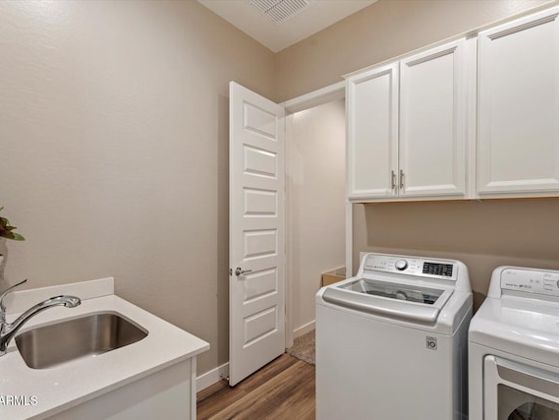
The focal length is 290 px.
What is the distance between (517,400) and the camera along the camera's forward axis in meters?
1.09

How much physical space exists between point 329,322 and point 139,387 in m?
0.99

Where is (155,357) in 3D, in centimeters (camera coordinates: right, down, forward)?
(-40, 48, 94)

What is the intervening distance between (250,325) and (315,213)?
4.90 feet

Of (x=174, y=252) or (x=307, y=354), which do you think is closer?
(x=174, y=252)

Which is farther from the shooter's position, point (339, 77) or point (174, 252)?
point (339, 77)

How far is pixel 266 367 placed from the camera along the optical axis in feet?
8.11

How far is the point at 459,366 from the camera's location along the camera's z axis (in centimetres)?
128

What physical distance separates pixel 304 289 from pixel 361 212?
4.22 ft

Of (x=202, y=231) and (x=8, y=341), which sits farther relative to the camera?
(x=202, y=231)

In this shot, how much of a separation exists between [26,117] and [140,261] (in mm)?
951

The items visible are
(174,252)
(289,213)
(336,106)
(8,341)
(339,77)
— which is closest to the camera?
(8,341)

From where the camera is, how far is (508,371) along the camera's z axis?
1079mm

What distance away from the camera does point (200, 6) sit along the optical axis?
85.9 inches

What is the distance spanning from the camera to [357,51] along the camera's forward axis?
2271 mm

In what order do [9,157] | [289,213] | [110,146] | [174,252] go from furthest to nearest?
[289,213]
[174,252]
[110,146]
[9,157]

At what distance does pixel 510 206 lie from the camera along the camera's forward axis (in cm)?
161

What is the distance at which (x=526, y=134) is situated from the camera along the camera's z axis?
134cm

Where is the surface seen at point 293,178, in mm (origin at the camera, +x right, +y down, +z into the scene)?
(141, -321, 2931)

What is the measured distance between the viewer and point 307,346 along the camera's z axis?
9.33ft

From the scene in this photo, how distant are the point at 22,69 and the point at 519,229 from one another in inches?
107

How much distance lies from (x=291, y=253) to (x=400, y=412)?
1678 millimetres

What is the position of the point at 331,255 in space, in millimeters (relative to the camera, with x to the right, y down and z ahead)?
(654, 568, 3598)
